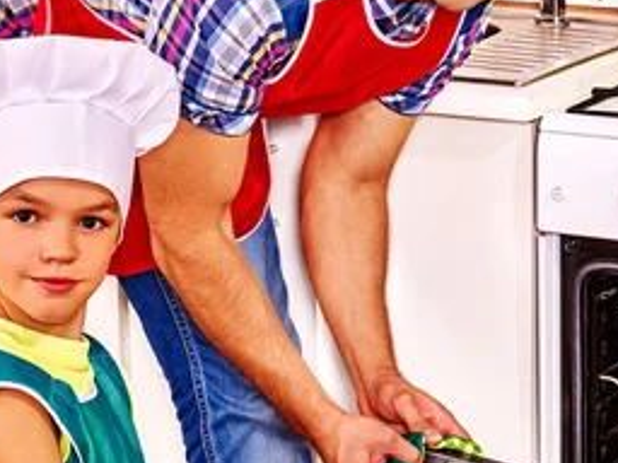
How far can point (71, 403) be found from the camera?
73.0 inches

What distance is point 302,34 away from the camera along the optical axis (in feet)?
6.90

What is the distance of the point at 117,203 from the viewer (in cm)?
186

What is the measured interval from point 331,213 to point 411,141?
1.03ft

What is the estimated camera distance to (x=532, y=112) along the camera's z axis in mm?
2657

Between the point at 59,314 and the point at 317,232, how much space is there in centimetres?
67

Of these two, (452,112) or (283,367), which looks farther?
(452,112)

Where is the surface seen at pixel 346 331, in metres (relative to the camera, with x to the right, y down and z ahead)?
(0.04, 0.11, 2.48)

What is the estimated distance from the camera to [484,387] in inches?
110

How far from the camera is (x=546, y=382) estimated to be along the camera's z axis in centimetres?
273

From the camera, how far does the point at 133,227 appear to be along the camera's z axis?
233cm

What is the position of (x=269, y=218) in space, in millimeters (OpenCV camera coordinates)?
(-43, -14, 2455)

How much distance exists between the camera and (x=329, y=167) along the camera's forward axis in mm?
2464

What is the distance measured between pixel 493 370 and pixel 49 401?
3.42 ft

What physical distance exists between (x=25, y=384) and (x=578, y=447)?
3.55 feet

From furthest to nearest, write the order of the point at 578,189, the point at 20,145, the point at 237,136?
1. the point at 578,189
2. the point at 237,136
3. the point at 20,145

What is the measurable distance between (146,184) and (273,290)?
1.15ft

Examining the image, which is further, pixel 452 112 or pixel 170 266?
pixel 452 112

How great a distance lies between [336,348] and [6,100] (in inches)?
39.0

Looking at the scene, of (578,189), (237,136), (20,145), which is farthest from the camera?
(578,189)

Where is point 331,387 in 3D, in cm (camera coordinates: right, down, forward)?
(3, 19, 282)

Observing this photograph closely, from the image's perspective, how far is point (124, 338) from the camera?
3011mm

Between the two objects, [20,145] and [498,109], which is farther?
[498,109]
